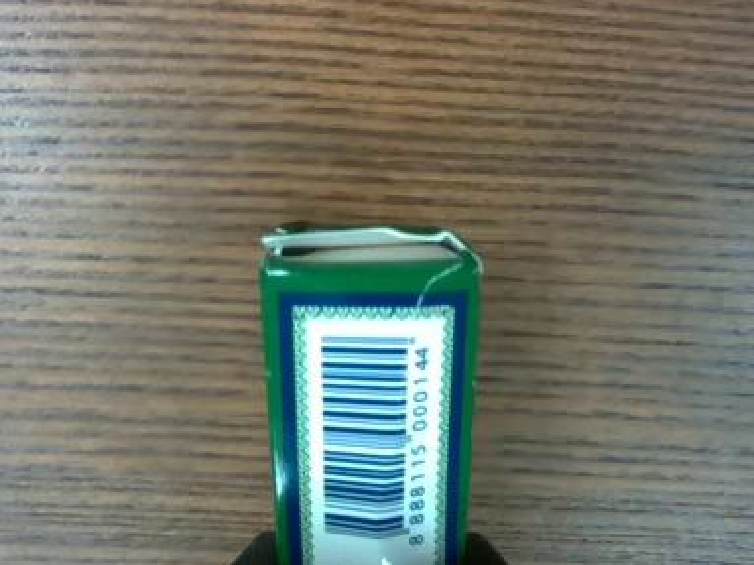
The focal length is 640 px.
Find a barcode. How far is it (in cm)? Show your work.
Location: (363, 359)
Edge pixels: (367, 337), (367, 536)
Size in pixels = 536 - 337 = 199 px
Real size ~ 2.6 cm
Distance from the camera = focal length * real size / size in pixels = 640 * 2.6 / 199 = 8.4 cm
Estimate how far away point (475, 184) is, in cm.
10.0
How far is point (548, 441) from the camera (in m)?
0.111
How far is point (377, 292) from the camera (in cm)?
7.6
